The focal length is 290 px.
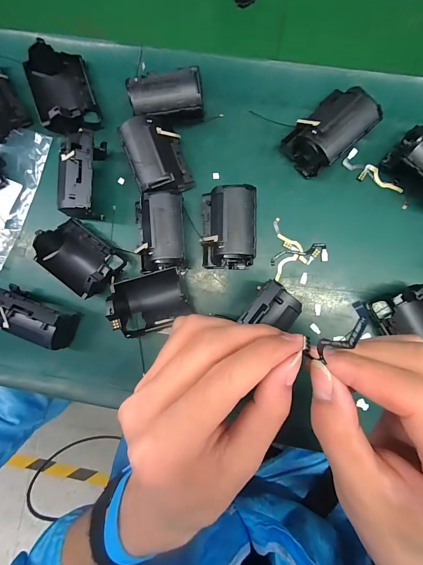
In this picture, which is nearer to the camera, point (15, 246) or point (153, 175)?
point (153, 175)

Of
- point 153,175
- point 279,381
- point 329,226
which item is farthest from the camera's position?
point 329,226

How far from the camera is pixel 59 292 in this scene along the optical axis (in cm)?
30.7

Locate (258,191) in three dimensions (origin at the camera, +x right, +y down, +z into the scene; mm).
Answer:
(46, -89, 285)

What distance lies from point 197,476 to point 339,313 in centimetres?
19.9

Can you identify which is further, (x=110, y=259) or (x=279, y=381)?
(x=110, y=259)

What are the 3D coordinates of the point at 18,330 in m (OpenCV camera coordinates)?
(-0.176, 0.043, 0.264)

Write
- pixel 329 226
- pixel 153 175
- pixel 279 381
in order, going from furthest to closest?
pixel 329 226 → pixel 153 175 → pixel 279 381

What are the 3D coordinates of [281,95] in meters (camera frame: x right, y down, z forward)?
(0.068, -0.180, 0.280)

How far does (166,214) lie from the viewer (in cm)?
25.4

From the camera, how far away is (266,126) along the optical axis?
0.285 m

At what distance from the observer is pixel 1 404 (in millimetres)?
476

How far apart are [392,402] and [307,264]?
0.571 ft

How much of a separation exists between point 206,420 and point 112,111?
30.5cm

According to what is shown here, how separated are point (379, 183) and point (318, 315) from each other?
5.48 inches

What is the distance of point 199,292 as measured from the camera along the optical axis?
287mm

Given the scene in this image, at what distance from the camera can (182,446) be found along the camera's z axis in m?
0.124

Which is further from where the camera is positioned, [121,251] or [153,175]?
[121,251]

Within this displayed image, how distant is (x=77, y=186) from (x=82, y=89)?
0.119 metres

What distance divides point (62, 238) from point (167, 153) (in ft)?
0.436

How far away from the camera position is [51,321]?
0.249 m

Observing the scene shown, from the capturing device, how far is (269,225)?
28.5cm

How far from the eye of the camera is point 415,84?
27.1 centimetres
